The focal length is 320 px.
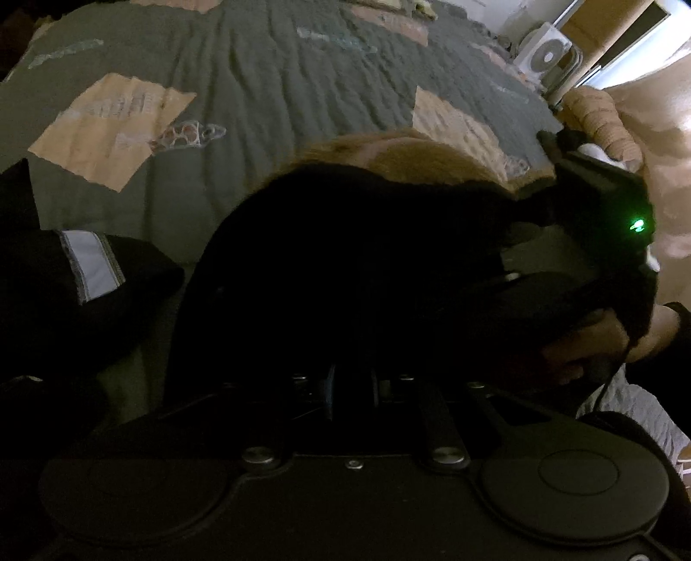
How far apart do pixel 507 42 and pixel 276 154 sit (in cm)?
171.4

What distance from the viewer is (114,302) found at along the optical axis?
170 millimetres

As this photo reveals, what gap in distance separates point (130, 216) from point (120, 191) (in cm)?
3.6

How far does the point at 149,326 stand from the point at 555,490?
24.7 centimetres

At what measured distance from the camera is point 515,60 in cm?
113.6

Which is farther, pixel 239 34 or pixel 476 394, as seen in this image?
pixel 239 34

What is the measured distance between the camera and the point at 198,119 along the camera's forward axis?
0.31m

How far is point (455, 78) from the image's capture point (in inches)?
23.99

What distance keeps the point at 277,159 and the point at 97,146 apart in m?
0.21

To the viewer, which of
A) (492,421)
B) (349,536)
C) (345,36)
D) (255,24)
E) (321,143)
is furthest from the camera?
(345,36)

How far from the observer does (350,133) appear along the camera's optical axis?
382mm

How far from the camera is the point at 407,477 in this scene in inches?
2.12

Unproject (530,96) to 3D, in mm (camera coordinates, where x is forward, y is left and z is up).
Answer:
(825, -597, 633)

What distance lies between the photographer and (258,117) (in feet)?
1.11

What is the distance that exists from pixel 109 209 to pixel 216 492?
0.29 m

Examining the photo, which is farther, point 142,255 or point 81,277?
point 142,255

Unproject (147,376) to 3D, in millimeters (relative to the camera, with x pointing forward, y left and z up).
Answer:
(191, 148, -66)

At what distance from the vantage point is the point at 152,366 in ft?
0.64

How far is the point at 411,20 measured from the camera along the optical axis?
729 mm

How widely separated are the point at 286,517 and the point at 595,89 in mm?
1760

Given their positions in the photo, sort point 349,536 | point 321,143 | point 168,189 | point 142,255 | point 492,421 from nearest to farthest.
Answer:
point 349,536 < point 492,421 < point 142,255 < point 168,189 < point 321,143

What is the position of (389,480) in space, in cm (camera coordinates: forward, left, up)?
(5.3, -0.7, -3.7)

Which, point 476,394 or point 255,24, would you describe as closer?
point 476,394
